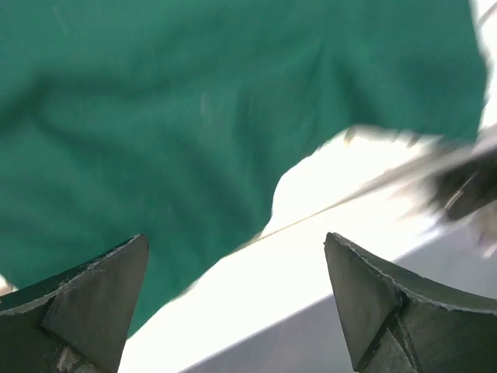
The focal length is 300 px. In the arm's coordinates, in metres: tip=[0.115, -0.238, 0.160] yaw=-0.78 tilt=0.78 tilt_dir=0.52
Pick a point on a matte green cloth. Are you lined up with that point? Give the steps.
Matte green cloth: at (158, 116)
Spot straight below the gripper: (202, 199)
Offset right in the image ~ -0.039 m
Offset up in the image ~ 0.077 m
Image right, in the arm's axes = (cos(yaw), sin(yaw)) = (cos(-0.78), sin(-0.78)) = (0.711, -0.703)
Image up, in the arm's axes = (-sin(yaw), cos(yaw)) = (0.703, 0.711)
Move = offset right * image right + offset up * image up = -0.039 * (0.711, -0.703) + 0.077 * (0.703, 0.711) = (0.026, 0.082) m
Goal = tip + move = (0.115, -0.238) + (0.026, 0.082) = (0.141, -0.156) m
Length of the move = sqrt(0.026**2 + 0.082**2) = 0.086 m
Lined up (within 0.02 m)? 0.086 >= 0.02, so no
